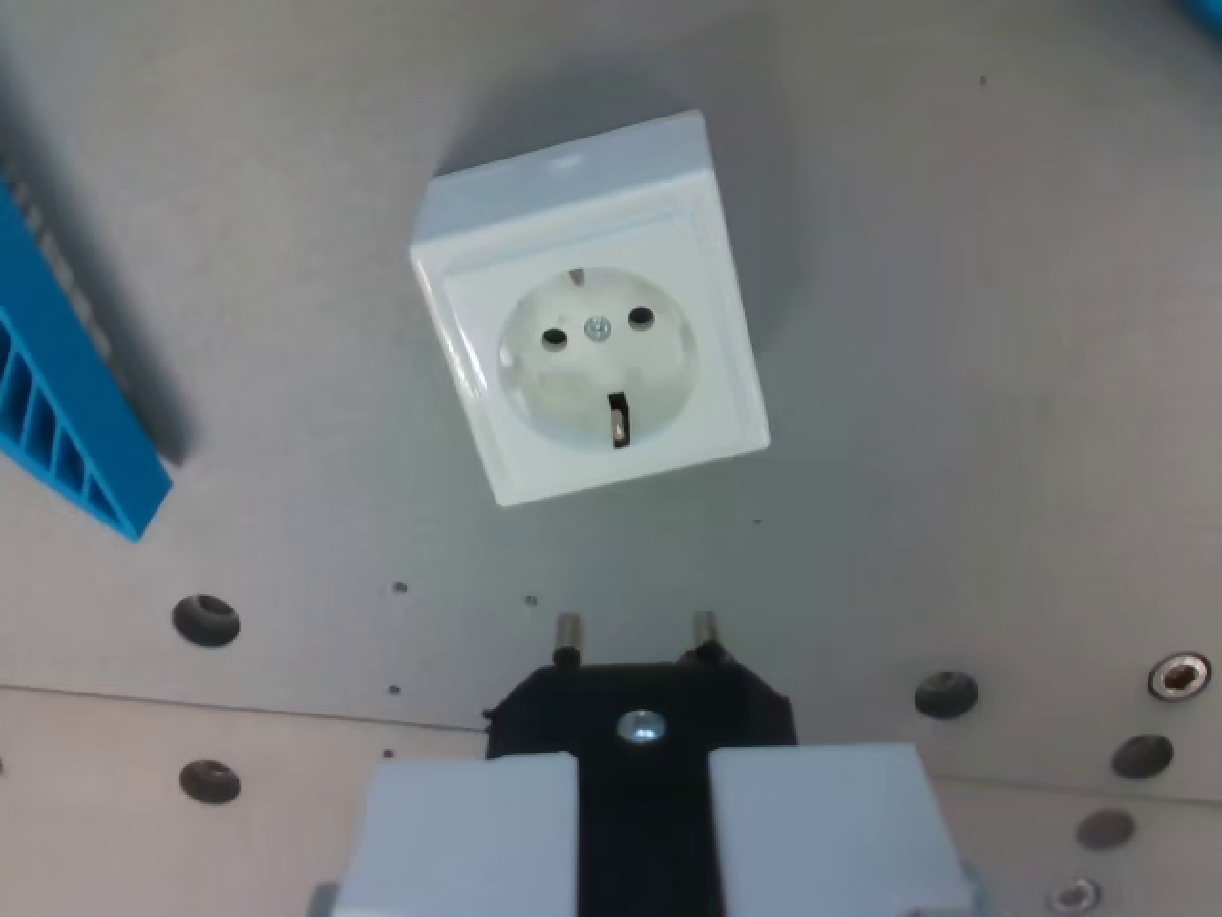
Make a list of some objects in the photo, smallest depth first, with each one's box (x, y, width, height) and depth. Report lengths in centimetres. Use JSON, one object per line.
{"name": "white power socket", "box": [411, 113, 358, 393], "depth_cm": 24.1}
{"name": "metal screw", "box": [584, 315, 27, 27], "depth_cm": 24.7}
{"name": "blue plastic part", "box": [0, 181, 172, 360], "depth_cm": 25.9}
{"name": "metal screw", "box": [1148, 653, 63, 48], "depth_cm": 33.5}

